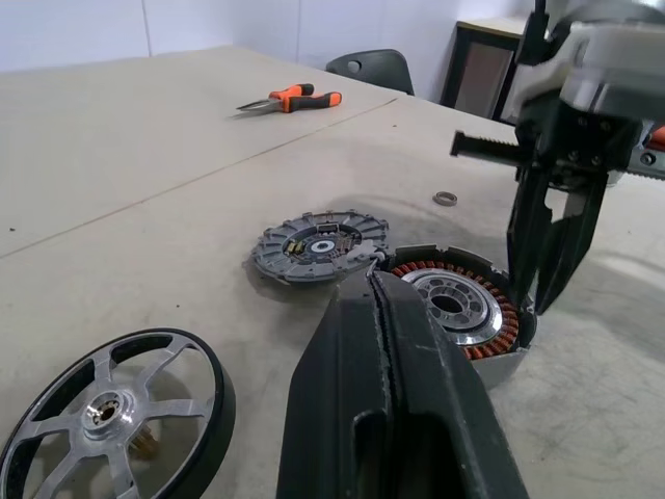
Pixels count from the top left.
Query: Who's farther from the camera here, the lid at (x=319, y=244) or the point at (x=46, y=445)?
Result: The lid at (x=319, y=244)
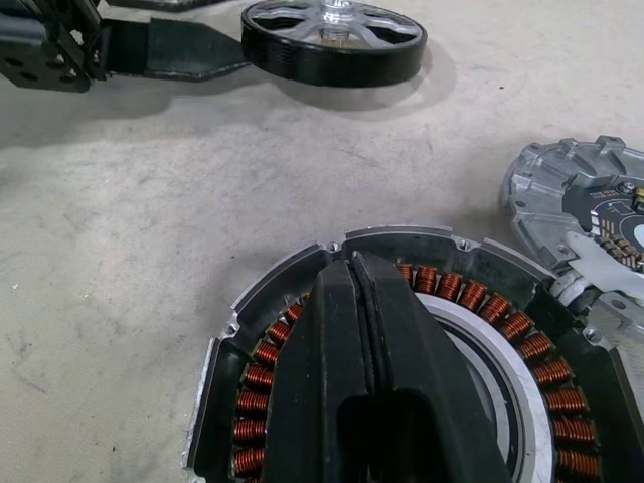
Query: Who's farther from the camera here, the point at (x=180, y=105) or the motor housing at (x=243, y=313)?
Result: The point at (x=180, y=105)
